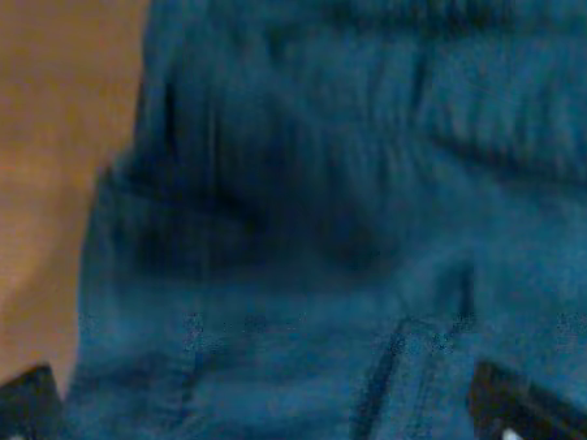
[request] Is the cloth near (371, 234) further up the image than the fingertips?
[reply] yes
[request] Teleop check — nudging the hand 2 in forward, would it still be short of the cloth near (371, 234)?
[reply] yes
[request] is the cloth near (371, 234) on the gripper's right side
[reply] yes
